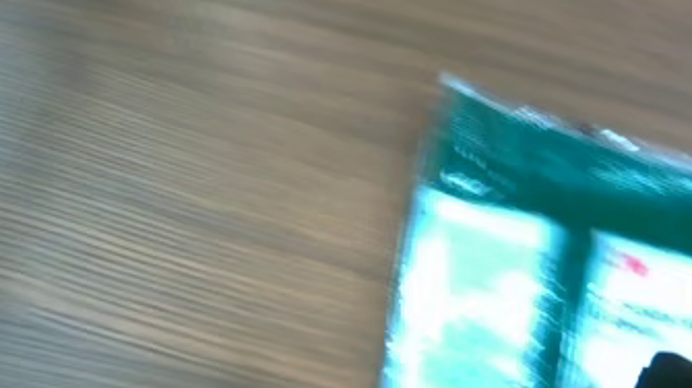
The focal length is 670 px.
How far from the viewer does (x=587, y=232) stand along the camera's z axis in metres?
0.267

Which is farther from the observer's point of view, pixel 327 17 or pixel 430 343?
pixel 327 17

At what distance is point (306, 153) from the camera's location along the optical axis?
0.264 m

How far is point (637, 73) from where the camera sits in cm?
30.0

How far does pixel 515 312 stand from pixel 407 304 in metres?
0.041

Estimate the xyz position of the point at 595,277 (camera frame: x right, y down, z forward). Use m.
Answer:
(0.094, 0.031, 0.265)

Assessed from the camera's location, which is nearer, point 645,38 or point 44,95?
point 44,95

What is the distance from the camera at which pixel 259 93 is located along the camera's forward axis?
10.38 inches

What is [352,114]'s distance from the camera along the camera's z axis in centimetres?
27.0

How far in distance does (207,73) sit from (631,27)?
18.7 cm

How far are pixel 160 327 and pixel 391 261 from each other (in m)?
0.091

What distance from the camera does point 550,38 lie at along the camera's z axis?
0.963ft

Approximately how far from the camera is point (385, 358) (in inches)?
10.23

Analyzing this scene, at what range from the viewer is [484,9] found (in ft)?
0.948

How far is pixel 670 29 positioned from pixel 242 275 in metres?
0.217

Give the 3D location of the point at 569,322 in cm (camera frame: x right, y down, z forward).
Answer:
(8.3, 4.8, 26.1)

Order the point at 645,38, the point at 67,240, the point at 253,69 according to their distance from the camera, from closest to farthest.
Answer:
the point at 67,240 < the point at 253,69 < the point at 645,38

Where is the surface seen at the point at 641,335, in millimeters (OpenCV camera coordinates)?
(111, 53, 266)

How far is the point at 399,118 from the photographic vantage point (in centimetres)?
27.4

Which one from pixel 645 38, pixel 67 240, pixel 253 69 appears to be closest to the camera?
pixel 67 240

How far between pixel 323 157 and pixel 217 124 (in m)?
0.043

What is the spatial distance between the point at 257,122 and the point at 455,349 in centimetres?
11.3
